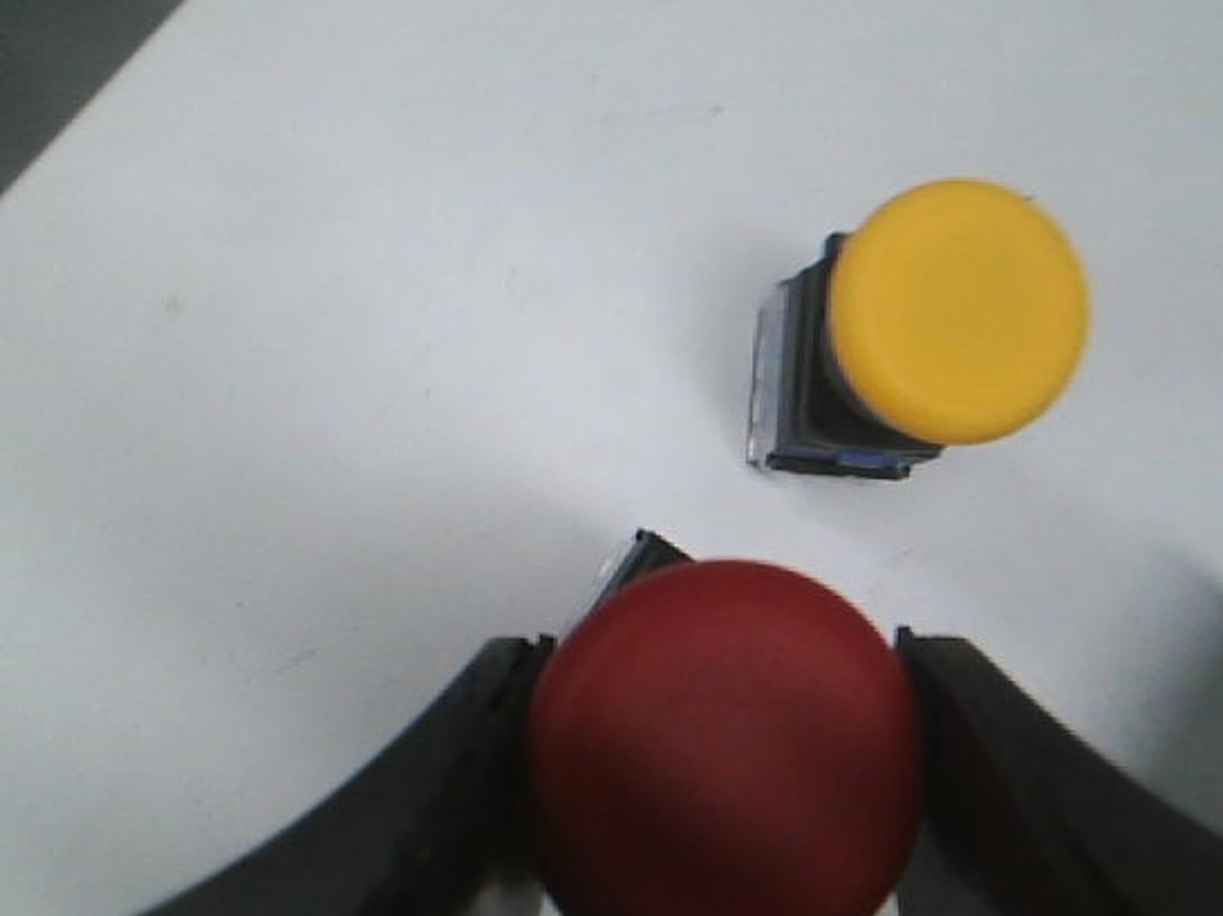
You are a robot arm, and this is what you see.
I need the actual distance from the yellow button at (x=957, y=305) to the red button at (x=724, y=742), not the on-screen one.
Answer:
78 mm
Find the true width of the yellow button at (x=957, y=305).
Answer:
37 mm
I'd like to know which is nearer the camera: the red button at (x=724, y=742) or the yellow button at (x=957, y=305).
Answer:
the red button
